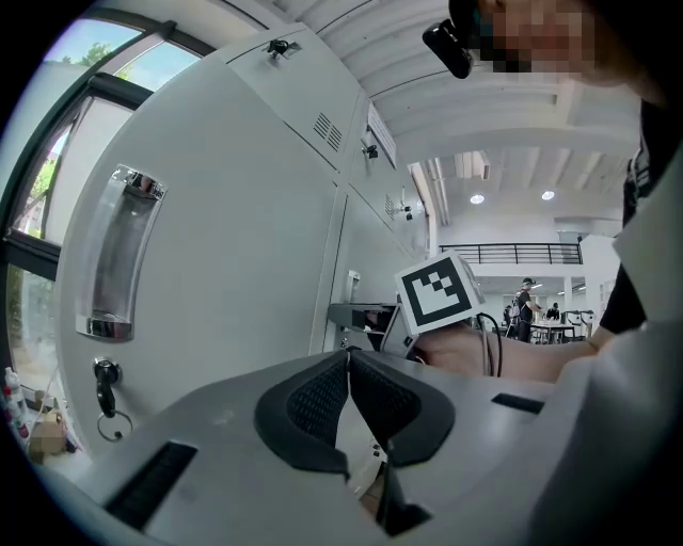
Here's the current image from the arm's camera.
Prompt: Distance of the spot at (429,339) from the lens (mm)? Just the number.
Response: 139

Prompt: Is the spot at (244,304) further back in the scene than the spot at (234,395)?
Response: Yes

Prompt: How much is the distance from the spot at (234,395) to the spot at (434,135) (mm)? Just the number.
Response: 1958

